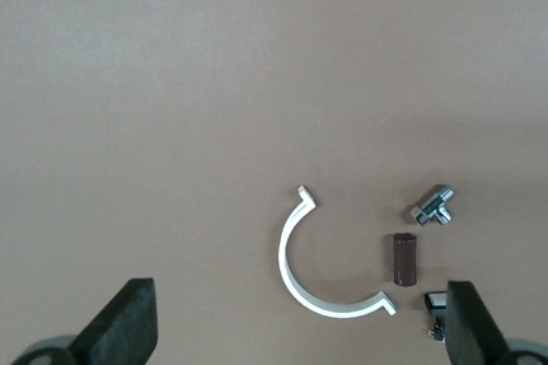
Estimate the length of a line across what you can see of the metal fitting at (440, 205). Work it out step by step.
Real size ≈ 5.6 cm
Endpoints: (419, 224), (452, 195)
Apparent size = √((452 - 419)² + (224 - 195)²) = 44 px
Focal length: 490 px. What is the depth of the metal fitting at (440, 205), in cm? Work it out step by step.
Depth = focal length × real size / apparent size = 490 × 5.6 / 44 = 62.4 cm
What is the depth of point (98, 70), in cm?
59.5
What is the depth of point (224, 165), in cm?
61.5
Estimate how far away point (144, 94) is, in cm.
60.1
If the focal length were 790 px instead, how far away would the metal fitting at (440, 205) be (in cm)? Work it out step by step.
Depth = focal length × real size / apparent size = 790 × 5.6 / 44 = 100.5 cm
